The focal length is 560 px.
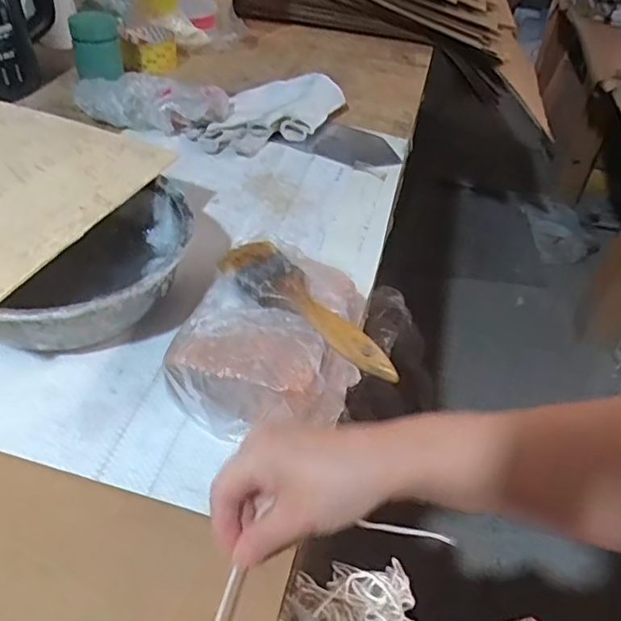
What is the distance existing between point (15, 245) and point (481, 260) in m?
1.545

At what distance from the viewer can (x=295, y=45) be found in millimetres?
1084

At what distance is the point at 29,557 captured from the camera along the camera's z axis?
0.351 m

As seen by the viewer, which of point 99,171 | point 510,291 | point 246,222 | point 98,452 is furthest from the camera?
point 510,291

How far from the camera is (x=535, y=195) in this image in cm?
219.7

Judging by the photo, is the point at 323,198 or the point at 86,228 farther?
the point at 323,198

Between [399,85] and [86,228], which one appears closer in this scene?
[86,228]

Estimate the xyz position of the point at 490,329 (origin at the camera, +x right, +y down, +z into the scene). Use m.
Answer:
(0.535, 0.056, 1.678)

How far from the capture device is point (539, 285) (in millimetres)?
1749

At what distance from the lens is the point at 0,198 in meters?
0.485

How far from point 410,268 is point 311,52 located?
0.803 metres

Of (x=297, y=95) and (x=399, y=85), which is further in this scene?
(x=399, y=85)

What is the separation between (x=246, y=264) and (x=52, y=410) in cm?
18.7

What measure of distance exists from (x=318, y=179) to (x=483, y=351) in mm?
1085

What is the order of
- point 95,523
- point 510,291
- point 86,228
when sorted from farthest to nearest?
point 510,291, point 86,228, point 95,523

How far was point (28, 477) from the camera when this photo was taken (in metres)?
0.391

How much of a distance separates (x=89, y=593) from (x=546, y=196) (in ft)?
7.277

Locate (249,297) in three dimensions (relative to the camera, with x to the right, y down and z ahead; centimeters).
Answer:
(-4.9, -1.0, 45.5)

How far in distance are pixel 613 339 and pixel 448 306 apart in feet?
1.474

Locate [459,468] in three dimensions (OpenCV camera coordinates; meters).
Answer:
(0.084, 0.089, 0.319)

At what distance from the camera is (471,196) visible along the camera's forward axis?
212.8 centimetres

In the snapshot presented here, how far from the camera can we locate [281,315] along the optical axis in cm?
44.7

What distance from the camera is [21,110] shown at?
60.3 cm
